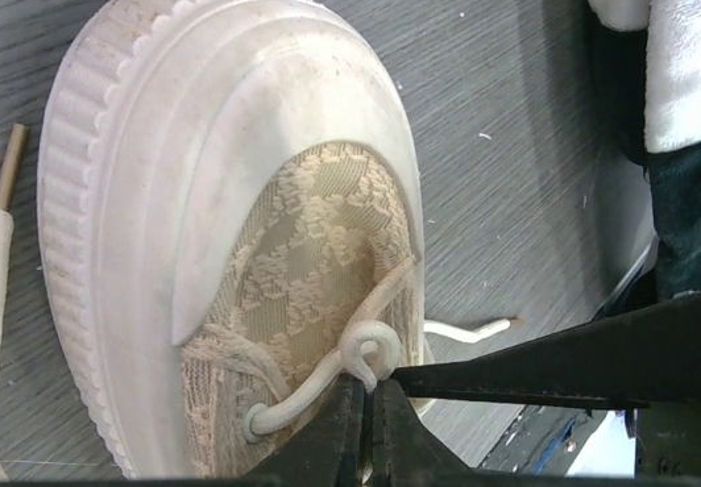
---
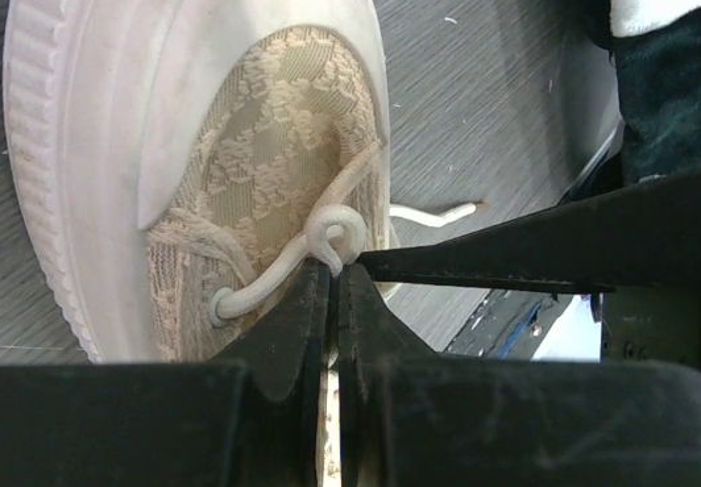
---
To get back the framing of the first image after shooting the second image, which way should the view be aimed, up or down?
up
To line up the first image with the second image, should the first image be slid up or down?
up
